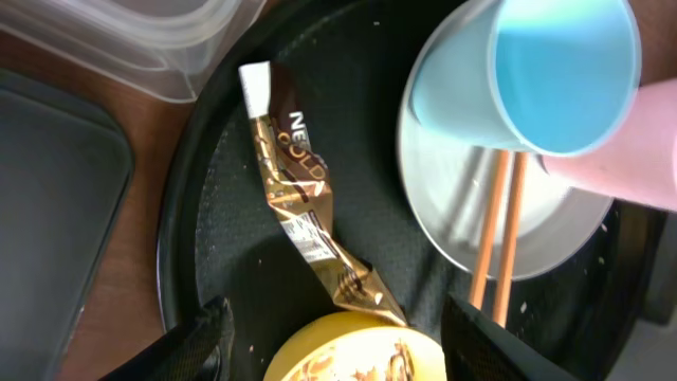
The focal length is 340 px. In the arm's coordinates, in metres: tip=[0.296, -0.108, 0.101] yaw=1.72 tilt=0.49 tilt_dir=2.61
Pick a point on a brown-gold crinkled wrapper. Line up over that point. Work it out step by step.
Brown-gold crinkled wrapper: at (294, 173)
Where the gripper would land: (277, 233)
Gap right in the picture ≈ 0.007 m
Gap up in the picture ≈ 0.035 m
Picture right, in the arm's axes = (cos(yaw), sin(yaw)) = (cos(1.72), sin(1.72)) = (-0.149, 0.989)
Picture up, in the arm's axes = (-sin(yaw), cos(yaw)) = (-0.989, -0.149)
Move = gap right × picture right + gap up × picture up = 0.007 × (-0.149, 0.989) + 0.035 × (-0.989, -0.149) = (-0.036, 0.002) m
Goal = tip + move = (0.296, -0.108) + (-0.036, 0.002) = (0.260, -0.106) m
Length of the move = √((-0.036)² + 0.002²) = 0.036 m
Lined up before moving (within 0.02 m)? 0.036 ≥ 0.02, so no
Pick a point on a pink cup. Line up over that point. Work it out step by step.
Pink cup: at (626, 170)
Where the gripper would land: (277, 233)
Gap right in the picture ≈ 0.184 m
Gap up in the picture ≈ 0.038 m
Picture right, in the arm's axes = (cos(yaw), sin(yaw)) = (cos(1.72), sin(1.72)) = (-0.149, 0.989)
Picture up, in the arm's axes = (-sin(yaw), cos(yaw)) = (-0.989, -0.149)
Move = gap right × picture right + gap up × picture up = 0.184 × (-0.149, 0.989) + 0.038 × (-0.989, -0.149) = (-0.065, 0.176) m
Goal = tip + move = (0.296, -0.108) + (-0.065, 0.176) = (0.231, 0.068) m
Length of the move = √((-0.065)² + 0.176²) = 0.188 m
Lined up before moving (within 0.02 m)? 0.188 ≥ 0.02, so no
